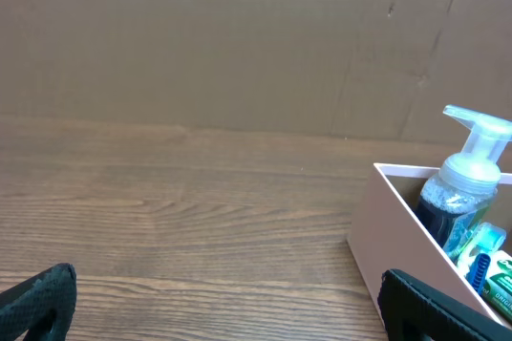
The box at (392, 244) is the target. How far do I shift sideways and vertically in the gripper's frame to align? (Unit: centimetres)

It's 13.6 cm right and 9.7 cm down.

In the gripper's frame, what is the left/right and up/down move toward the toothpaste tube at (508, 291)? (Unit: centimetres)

Go 25.3 cm right and 15.0 cm down.

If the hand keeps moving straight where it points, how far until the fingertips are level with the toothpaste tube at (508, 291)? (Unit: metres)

Looks like 0.132 m.

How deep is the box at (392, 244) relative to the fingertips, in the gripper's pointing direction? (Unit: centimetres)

13.5 cm in the pointing direction.

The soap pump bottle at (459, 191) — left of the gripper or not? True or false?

False

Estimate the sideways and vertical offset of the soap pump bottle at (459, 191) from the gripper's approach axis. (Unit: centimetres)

You'd move 19.9 cm right and 6.1 cm down.

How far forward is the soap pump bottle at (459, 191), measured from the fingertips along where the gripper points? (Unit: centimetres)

I'd say 16.0 cm.

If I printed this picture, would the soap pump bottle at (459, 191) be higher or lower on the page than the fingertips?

The soap pump bottle at (459, 191) is higher in the picture.

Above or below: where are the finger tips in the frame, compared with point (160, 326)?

In the frame, the finger tips are above point (160, 326).

